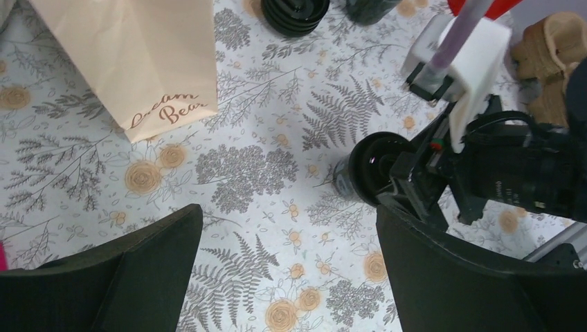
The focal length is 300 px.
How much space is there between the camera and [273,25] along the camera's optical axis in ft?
1.363

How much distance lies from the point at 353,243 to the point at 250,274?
14.6 cm

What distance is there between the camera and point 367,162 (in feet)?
1.051

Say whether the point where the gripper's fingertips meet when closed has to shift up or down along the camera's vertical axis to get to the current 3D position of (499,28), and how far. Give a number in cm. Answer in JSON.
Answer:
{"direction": "up", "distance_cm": 9.6}

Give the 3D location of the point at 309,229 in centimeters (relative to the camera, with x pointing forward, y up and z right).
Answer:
(39.9, -8.0, 2.0)

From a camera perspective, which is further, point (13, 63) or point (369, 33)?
point (369, 33)

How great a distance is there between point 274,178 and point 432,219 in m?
0.212

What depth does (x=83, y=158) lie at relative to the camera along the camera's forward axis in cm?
33.9

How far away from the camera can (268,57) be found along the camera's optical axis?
0.425m

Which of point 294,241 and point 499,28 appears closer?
point 499,28

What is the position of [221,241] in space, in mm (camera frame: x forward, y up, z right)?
(365, -89, -90)

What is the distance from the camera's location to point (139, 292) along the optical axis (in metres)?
0.088

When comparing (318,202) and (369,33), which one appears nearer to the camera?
(318,202)

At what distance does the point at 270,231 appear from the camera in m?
0.384

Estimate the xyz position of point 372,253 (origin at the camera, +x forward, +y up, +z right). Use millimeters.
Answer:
(419, -119, 109)

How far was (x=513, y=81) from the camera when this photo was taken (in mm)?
559

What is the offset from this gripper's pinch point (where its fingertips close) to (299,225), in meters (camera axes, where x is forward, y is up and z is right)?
(0.247, -0.057, 0.008)

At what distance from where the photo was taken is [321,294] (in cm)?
38.9

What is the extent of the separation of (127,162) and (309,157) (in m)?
0.228

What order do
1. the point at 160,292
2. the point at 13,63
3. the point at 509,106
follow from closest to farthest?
the point at 160,292 < the point at 13,63 < the point at 509,106

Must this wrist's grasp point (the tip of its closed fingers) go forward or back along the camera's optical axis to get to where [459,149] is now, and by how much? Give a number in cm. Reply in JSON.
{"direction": "forward", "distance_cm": 5.1}

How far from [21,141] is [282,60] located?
1.077ft

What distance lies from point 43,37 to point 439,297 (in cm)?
47.0

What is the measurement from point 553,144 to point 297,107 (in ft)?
0.978

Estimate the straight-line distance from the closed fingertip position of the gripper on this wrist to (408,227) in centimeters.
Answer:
5.9

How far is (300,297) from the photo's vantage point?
38.0cm

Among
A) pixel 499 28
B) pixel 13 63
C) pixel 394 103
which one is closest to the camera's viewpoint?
pixel 499 28
